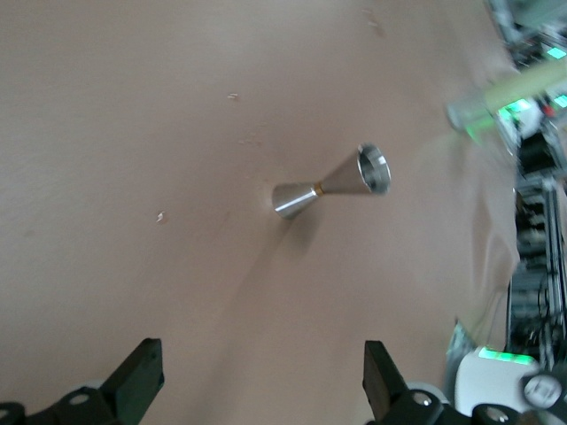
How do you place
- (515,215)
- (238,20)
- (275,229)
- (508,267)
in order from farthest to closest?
(515,215), (508,267), (238,20), (275,229)

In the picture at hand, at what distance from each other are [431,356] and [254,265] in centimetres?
34.9

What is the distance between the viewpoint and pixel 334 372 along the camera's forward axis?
1.204 feet

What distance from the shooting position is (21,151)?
22.0cm

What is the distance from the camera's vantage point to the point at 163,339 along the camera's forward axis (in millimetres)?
255

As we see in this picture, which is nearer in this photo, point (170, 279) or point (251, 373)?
point (170, 279)

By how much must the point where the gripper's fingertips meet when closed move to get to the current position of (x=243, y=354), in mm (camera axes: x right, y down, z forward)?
(-28, 58, 133)

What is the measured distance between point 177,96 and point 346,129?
0.26 meters

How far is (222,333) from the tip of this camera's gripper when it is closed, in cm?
13.7

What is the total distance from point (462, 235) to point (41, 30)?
730 millimetres

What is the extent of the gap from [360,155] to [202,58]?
0.608 feet

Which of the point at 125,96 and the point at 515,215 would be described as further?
the point at 515,215

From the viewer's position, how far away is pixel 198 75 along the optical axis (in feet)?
1.09

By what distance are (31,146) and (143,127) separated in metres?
0.08

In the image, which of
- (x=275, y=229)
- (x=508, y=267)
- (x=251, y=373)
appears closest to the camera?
(x=251, y=373)

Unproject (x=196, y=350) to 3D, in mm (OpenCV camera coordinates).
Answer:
(-72, 106, 270)

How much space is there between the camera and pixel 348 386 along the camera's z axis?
377 mm

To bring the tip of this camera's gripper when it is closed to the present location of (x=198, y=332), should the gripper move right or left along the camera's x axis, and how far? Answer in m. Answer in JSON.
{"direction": "left", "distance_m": 0.061}

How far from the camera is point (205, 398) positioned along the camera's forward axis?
0.27 m

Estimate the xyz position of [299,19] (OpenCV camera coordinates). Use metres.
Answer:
(0.018, -0.275, 0.475)

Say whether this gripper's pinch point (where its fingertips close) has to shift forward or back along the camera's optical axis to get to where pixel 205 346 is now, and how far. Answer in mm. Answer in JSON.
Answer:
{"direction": "forward", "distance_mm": 111}

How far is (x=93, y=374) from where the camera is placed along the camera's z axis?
22.0cm

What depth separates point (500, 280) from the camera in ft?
2.63

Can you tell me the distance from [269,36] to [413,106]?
14.86 inches

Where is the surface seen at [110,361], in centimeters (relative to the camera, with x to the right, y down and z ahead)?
(-11.8, 9.8, 22.8)

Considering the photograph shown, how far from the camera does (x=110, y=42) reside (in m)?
0.28
